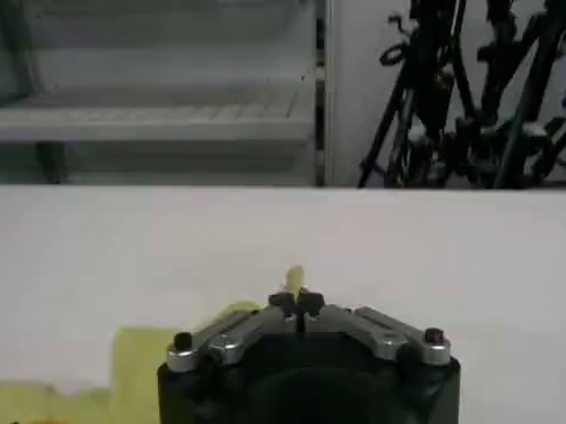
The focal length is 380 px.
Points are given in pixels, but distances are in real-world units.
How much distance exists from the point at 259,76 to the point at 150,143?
1.379 feet

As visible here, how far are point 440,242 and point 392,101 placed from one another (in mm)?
821

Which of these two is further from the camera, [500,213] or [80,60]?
[80,60]

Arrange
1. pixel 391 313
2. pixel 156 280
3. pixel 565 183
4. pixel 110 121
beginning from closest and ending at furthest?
pixel 391 313, pixel 156 280, pixel 110 121, pixel 565 183

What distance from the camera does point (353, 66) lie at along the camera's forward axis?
118.4 centimetres

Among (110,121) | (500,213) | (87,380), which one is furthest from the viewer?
(110,121)

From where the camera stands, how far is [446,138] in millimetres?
859

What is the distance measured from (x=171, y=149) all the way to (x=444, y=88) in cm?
84.3

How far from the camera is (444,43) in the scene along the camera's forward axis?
0.778 m

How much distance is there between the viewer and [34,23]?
1.142 m

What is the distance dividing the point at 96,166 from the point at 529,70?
128.7 cm

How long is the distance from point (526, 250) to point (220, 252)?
232 millimetres

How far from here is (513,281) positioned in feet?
0.828

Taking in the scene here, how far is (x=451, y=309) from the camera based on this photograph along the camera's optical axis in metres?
0.233

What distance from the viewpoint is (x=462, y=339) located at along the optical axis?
0.213 metres

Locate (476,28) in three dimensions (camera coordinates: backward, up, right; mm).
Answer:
(-1101, 532, 562)

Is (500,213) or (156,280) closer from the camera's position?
(156,280)

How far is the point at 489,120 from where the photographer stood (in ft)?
2.872

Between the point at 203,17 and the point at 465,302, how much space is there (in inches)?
42.84

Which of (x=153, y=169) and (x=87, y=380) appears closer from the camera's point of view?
(x=87, y=380)

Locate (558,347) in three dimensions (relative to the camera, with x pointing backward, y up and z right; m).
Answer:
(-0.204, -0.074, 0.151)

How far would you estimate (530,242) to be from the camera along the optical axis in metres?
0.289

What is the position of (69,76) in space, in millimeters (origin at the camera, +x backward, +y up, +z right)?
(-1200, 423, -667)
